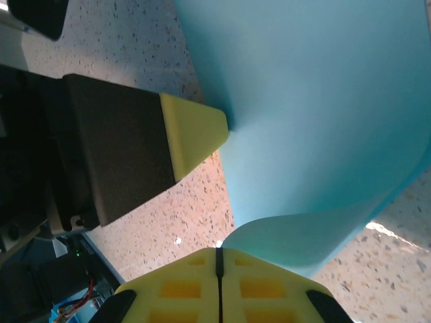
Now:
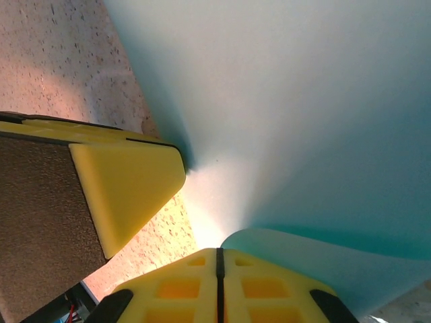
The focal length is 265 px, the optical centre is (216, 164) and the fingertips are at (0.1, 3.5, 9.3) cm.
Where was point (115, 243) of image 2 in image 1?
[182, 169]
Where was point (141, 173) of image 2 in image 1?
[200, 124]
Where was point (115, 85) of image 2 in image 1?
[168, 67]
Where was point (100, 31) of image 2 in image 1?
[159, 23]
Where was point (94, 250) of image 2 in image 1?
[167, 173]
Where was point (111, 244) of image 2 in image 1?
[180, 169]
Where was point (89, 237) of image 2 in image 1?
[165, 163]
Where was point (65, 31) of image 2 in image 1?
[125, 24]
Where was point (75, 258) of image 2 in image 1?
[153, 179]
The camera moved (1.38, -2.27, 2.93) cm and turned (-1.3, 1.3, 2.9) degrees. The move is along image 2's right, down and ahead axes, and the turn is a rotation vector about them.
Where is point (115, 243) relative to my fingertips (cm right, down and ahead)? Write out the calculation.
In image 1: (182, 169)
Lens distortion: small
Without the rotation = (182, 169) rotated by (1.3, -1.3, -2.9) degrees = (176, 165)
Disparity in y = 165 − 243 = -78 px
Pixels from centre = 165 − 164 = 1 px
Depth = (focal length × move down − pixels from centre × move ahead) / disparity = (265 × (-2.27) − 1 × 2.93) / (-78) = (-601.55 − 2.93) / (-78) = -604.48 / (-78) = 7.7 cm
Right of the camera = (x − centre x) × depth / focal length = (115 − 216) × 7.7 / 265 = -2.9 cm
Down from the camera = (y − centre y) × depth / focal length = (243 − 164) × 7.7 / 265 = 2.3 cm
Offset = (right, down, depth) − fingertips = (-2.9, 2.3, 7.7) − (0.1, 3.5, 9.3) = (-3.0, -1.2, -1.6) cm
If I closed now, would that point be between the fingertips? maybe
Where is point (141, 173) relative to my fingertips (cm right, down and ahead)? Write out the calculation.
In image 1: (200, 124)
Lens distortion: small
Without the rotation = (200, 124) rotated by (1.3, -1.3, -2.9) degrees = (192, 119)
Disparity in y = 119 − 173 = -54 px
Pixels from centre = 119 − 164 = -45 px
Depth = (focal length × move down − pixels from centre × move ahead) / disparity = (265 × (-2.27) − (-45) × 2.93) / (-54) = (-601.55 − (-131.85)) / (-54) = -469.7 / (-54) = 8.7 cm
Right of the camera = (x − centre x) × depth / focal length = (141 − 216) × 8.7 / 265 = -2.5 cm
Down from the camera = (y − centre y) × depth / focal length = (173 − 164) × 8.7 / 265 = 0.3 cm
Offset = (right, down, depth) − fingertips = (-2.5, 0.3, 8.7) − (0.1, 3.5, 9.3) = (-2.6, -3.2, -0.6) cm
If I closed now, would that point be between the fingertips? no
